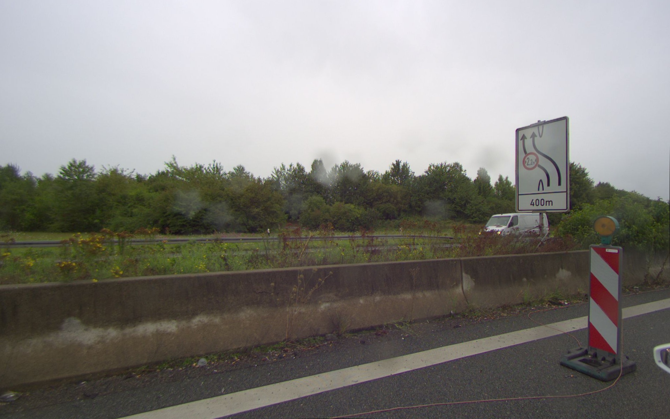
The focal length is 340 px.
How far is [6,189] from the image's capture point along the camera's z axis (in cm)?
3798

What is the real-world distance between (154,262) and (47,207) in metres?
44.2

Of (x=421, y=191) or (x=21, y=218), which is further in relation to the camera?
(x=421, y=191)

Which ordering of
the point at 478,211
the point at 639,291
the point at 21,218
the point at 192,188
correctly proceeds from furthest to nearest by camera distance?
the point at 478,211 > the point at 21,218 > the point at 192,188 > the point at 639,291

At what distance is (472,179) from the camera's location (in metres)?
68.6

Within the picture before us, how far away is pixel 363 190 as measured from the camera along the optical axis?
63382mm

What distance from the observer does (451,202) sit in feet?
199

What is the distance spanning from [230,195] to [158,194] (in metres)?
6.58

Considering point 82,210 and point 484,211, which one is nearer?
point 82,210

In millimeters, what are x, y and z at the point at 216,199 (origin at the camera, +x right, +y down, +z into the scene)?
(-11902, -1174, 33764)

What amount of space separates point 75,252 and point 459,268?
16.2 feet

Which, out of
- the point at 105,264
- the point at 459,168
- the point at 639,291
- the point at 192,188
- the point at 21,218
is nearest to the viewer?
the point at 105,264

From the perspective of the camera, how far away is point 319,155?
68155 mm

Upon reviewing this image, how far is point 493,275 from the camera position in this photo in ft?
18.7

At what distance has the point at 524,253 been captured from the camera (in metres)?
6.17

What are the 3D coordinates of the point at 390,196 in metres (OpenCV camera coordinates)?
(9.60, -2.73, 61.93)

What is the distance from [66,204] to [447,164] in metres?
57.3

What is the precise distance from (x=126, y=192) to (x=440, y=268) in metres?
39.6

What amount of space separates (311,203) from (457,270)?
37.5 m

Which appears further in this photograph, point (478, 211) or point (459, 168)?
point (459, 168)

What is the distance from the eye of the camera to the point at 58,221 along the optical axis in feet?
117

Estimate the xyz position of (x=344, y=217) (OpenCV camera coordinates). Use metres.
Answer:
(0.83, 0.56, 40.73)

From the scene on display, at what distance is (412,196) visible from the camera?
64.1 meters
